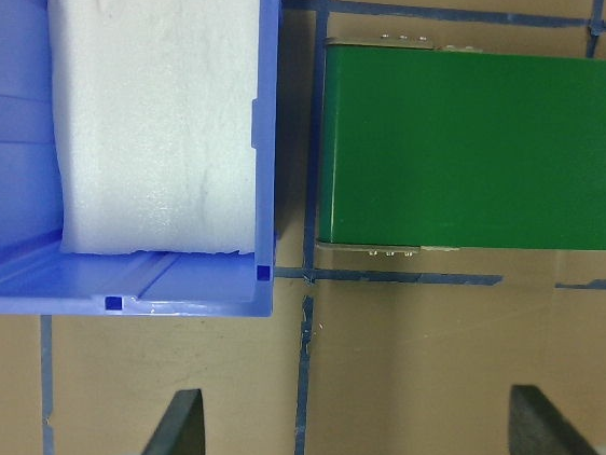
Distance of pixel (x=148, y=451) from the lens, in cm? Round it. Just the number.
11
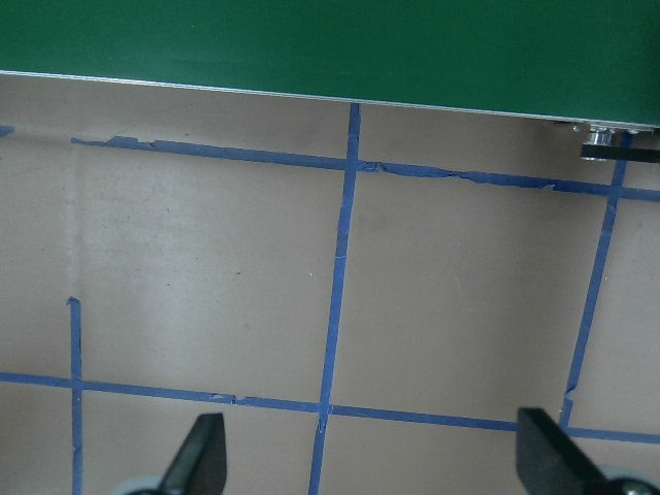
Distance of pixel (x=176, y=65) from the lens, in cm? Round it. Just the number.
35
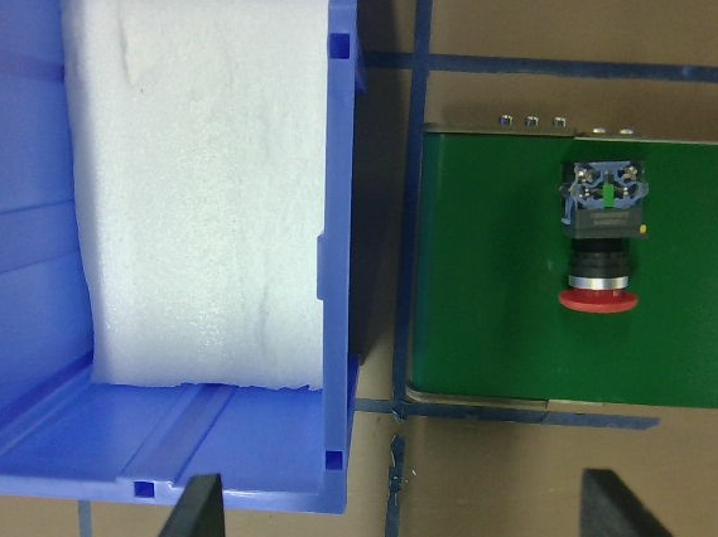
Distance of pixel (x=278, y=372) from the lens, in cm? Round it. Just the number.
39
